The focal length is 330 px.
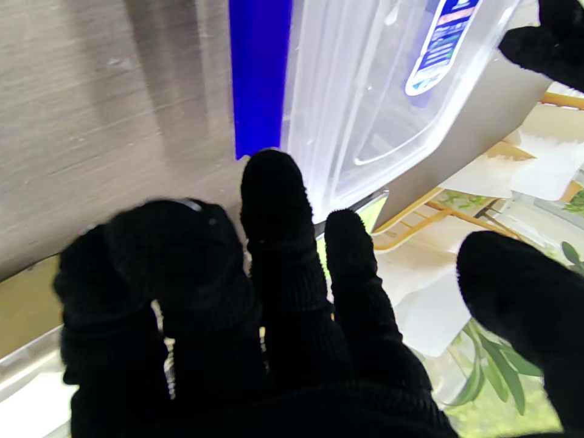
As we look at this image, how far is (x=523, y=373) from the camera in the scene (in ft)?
1.444

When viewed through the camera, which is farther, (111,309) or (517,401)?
(517,401)

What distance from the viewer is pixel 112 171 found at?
6.87 inches

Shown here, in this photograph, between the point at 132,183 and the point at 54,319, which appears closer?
the point at 54,319

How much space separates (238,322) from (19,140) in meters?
0.133

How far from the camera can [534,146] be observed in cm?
82.1

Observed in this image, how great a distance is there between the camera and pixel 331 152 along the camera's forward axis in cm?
16.7

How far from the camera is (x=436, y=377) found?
1.425 ft

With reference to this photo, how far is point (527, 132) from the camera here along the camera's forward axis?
2.775ft

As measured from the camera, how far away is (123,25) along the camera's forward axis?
130mm

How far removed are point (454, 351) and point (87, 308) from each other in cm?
49.9

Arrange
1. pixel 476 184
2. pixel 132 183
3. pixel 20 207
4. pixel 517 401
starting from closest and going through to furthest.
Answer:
1. pixel 20 207
2. pixel 132 183
3. pixel 517 401
4. pixel 476 184

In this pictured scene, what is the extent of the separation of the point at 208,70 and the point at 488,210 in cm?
64.7

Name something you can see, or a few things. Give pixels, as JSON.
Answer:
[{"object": "clear container", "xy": [379, 91]}]

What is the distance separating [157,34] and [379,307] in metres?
0.143

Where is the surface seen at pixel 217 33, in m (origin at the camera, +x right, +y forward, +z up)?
(-0.036, 0.158, 0.089)

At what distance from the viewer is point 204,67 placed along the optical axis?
0.167 meters

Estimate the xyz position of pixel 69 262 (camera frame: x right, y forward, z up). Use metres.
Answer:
(-0.044, 0.065, -0.009)
